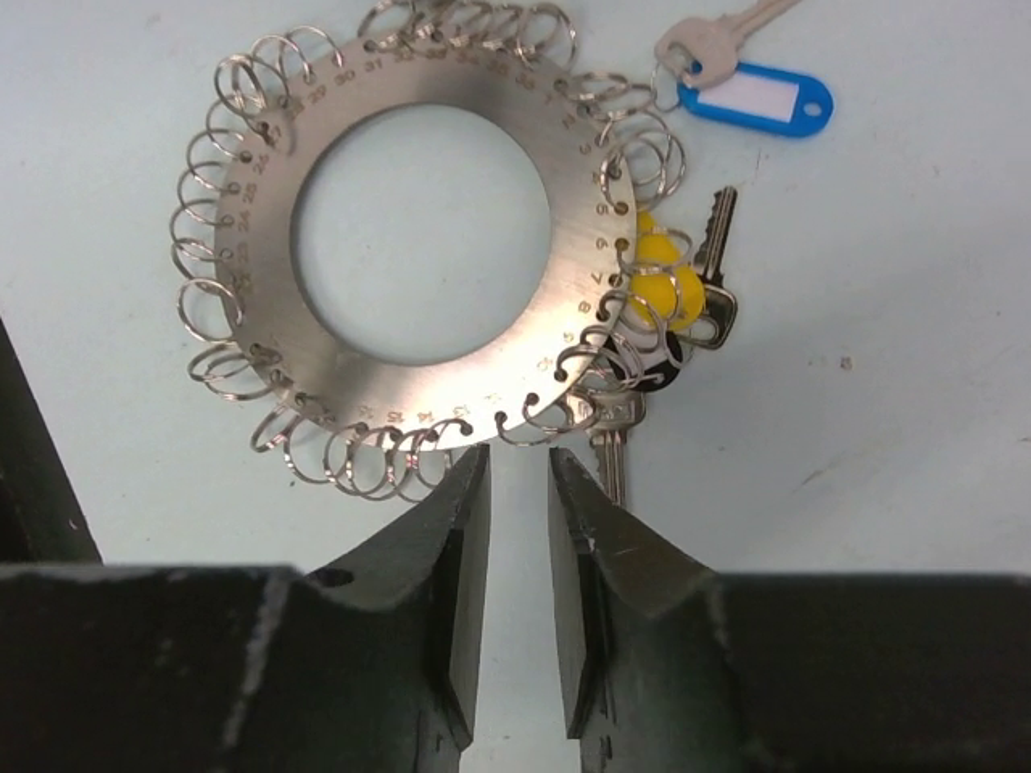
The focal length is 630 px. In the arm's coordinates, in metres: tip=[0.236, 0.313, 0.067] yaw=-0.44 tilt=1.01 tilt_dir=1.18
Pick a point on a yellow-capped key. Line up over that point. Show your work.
Yellow-capped key: pixel (656, 248)
Spot straight below the gripper: (534, 464)
Error right in the picture ≈ 0.040 m
Error up in the picture ≈ 0.066 m
Picture right, in the arm's axes = (cos(yaw), sin(yaw)) = (cos(-0.44), sin(-0.44)) = (0.905, -0.426)
Picture up, in the arm's axes = (-sin(yaw), cos(yaw)) = (0.426, 0.905)
Move = error right · picture right + error up · picture up = 0.040 · (0.905, -0.426) + 0.066 · (0.426, 0.905) = (0.064, 0.043) m
Target = tip + move = (0.236, 0.313) + (0.064, 0.043) = (0.300, 0.356) m
Length of the move = √(0.064² + 0.043²) = 0.077 m
Lined up already (within 0.02 m)? 0.077 ≥ 0.02, so no
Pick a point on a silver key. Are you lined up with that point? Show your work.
Silver key: pixel (711, 41)
Spot straight below the gripper: (534, 464)
Error right in the picture ≈ 0.060 m
Error up in the picture ≈ 0.135 m
Picture right, in the arm's axes = (cos(yaw), sin(yaw)) = (cos(-0.44), sin(-0.44)) = (0.905, -0.426)
Picture up, in the arm's axes = (-sin(yaw), cos(yaw)) = (0.426, 0.905)
Move = error right · picture right + error up · picture up = 0.060 · (0.905, -0.426) + 0.135 · (0.426, 0.905) = (0.112, 0.097) m
Target = tip + move = (0.236, 0.313) + (0.112, 0.097) = (0.348, 0.410) m
Length of the move = √(0.112² + 0.097²) = 0.148 m
Lined up (within 0.02 m)? 0.148 ≥ 0.02, so no
